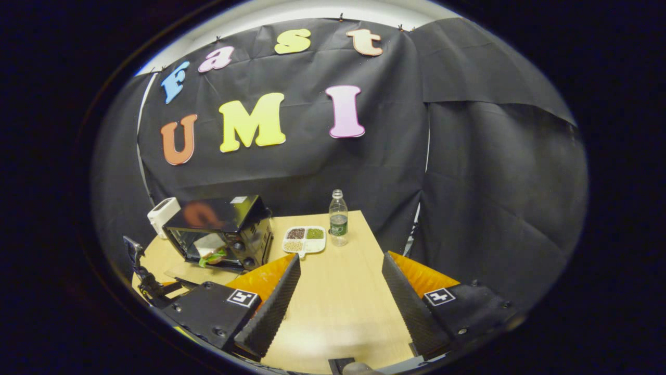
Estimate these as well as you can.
(1) Does the spot at (360, 99) fall at a range of less than 100 cm from the camera?
a: Yes b: No
Solution: a
(2) Tell me the distance from the viewpoint to the spot at (325, 119).
a: 71.9 cm b: 138.4 cm
Solution: a
(3) Camera distance of the spot at (473, 184)?
a: 52.0 cm b: 25.0 cm
Solution: a
(4) Is the spot at (394, 232) less than 60 cm from the camera?
a: No b: Yes
Solution: a
(5) How far off is the spot at (223, 166) from whoever took this picture?
a: 34.7 cm b: 73.0 cm
Solution: b
(6) In this photo, does the spot at (380, 241) lie less than 200 cm from the point the shot was taken from?
a: Yes b: No
Solution: a
